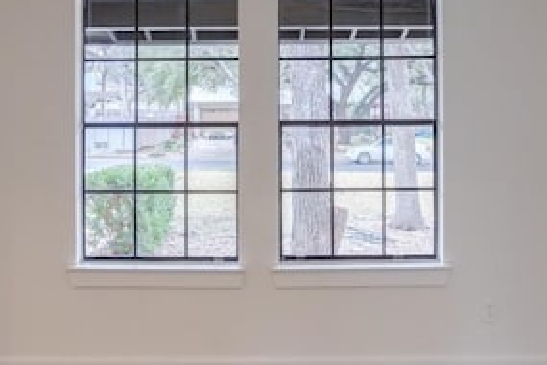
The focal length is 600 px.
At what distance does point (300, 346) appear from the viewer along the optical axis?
342 cm

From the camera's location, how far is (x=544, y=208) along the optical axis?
3.40 metres

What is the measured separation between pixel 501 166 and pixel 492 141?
15 cm

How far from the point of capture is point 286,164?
345cm

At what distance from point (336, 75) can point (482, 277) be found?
4.60ft

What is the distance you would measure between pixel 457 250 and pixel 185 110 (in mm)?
1739

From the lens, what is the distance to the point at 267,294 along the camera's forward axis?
3.41 m

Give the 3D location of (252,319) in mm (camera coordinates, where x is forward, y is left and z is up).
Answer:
(3412, 121, -755)

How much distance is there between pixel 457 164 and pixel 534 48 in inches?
30.5

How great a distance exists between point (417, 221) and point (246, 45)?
142cm

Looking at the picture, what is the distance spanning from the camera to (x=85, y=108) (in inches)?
135

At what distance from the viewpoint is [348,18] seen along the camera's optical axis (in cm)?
340

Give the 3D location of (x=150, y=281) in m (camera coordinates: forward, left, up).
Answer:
(3.38, 0.69, -0.54)

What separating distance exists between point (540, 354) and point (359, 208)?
4.18 ft

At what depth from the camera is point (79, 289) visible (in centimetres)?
338

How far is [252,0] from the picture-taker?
3280 millimetres

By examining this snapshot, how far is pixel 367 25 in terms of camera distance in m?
3.41

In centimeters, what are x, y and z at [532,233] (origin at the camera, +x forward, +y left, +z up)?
(341, -145, -27)
